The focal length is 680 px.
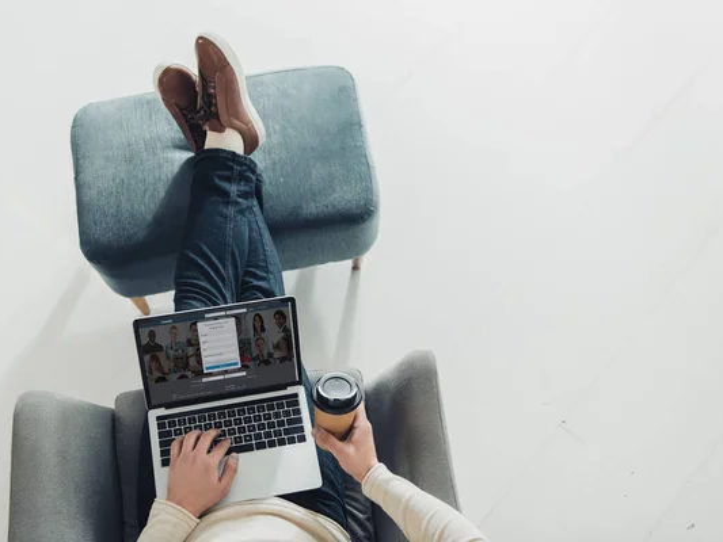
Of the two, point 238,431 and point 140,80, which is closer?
point 238,431

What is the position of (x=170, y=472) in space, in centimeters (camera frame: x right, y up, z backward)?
(-29, -31, -104)

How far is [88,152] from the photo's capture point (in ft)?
4.51

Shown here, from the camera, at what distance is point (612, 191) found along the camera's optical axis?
1768 mm

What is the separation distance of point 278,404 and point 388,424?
0.62 feet

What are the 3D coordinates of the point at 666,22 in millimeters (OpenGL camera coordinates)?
(867, 707, -1937)

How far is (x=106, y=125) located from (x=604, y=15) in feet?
4.61

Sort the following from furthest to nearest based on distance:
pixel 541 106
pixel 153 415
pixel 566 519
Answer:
pixel 541 106, pixel 566 519, pixel 153 415

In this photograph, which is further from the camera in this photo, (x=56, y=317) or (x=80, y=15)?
(x=80, y=15)

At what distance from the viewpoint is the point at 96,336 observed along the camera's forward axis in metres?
1.61

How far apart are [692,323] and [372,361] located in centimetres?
78

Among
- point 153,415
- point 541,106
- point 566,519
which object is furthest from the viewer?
point 541,106

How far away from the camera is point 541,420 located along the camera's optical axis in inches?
61.5

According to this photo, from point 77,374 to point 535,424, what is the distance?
107 centimetres

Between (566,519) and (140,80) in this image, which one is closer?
(566,519)

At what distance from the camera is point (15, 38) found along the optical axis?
1898mm

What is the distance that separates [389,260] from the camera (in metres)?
1.70

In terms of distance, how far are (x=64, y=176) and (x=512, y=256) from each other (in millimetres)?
1167

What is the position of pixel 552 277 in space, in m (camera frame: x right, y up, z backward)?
(0.47, -0.02, -1.69)

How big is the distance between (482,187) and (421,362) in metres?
0.83

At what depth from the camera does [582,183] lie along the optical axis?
1.77m

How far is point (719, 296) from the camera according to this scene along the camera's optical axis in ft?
5.46

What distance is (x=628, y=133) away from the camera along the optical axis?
6.00 feet
